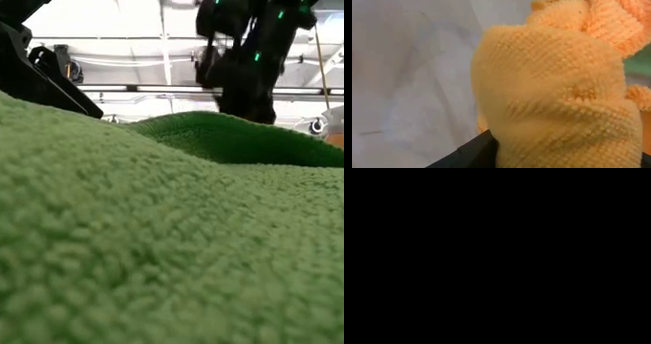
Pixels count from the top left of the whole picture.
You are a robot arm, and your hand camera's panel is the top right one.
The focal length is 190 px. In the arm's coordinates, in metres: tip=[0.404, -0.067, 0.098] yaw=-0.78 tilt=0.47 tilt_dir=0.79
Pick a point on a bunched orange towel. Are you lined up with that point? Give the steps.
Bunched orange towel: at (564, 112)
Going straight down, the gripper lands at: (544, 133)
Gap right in the picture ≈ 0.003 m
Gap up in the picture ≈ 0.010 m
Picture right, in the arm's axes = (cos(yaw), sin(yaw)) = (cos(-0.78), sin(-0.78)) = (0.711, -0.703)
Picture up, in the arm's axes = (-sin(yaw), cos(yaw)) = (0.703, 0.711)
Move = gap right * picture right + gap up * picture up = 0.003 * (0.711, -0.703) + 0.010 * (0.703, 0.711) = (0.009, 0.005) m
New position = tip + move = (0.404, -0.067) + (0.009, 0.005) = (0.413, -0.062) m
Length of the move = sqrt(0.009^2 + 0.005^2) = 0.010 m
Lined up (within 0.02 m)? 0.010 < 0.02, so yes
